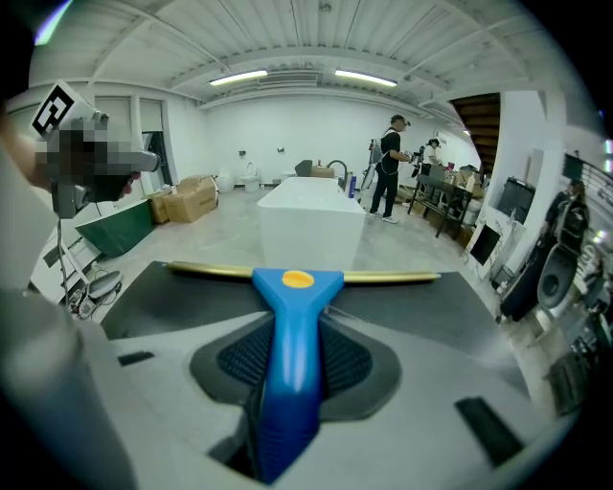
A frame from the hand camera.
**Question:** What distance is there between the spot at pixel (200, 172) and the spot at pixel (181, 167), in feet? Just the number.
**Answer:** 2.2

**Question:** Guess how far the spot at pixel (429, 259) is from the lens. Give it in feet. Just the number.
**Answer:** 4.4

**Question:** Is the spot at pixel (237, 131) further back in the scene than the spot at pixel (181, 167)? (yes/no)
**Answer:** yes

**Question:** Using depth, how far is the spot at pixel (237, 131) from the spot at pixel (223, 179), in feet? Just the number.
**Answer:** 4.6

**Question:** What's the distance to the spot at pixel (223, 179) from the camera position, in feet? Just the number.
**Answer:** 11.2

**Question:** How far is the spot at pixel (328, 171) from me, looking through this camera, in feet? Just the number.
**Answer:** 10.0

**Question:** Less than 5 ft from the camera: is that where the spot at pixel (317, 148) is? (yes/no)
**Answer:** no

